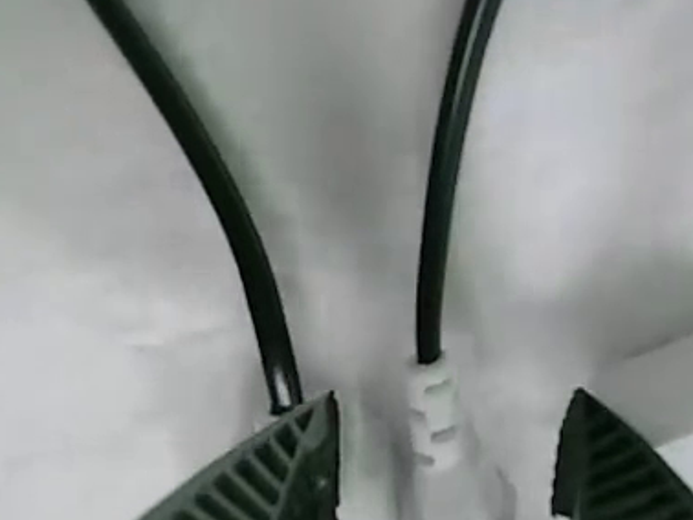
> Report the point-to-point distance between pixel [470, 8] and the white two-prong plug @ [459, 502]. Give it in metres. Answer in a sentence.
In the real scene, pixel [470, 8] and the white two-prong plug @ [459, 502] are separated by 0.074 metres, point to point.
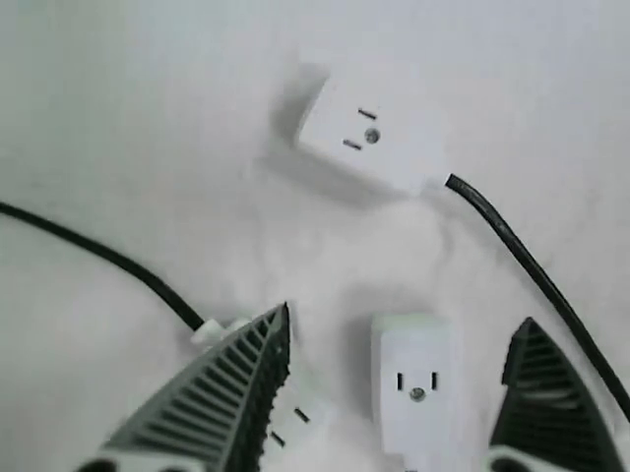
> Report the point-to-point distance between pixel [199, 181] and the white two-prong plug @ [294, 417]. Give it in metres. Answer in a sentence.
In the real scene, pixel [199, 181] and the white two-prong plug @ [294, 417] are separated by 0.097 metres, point to point.
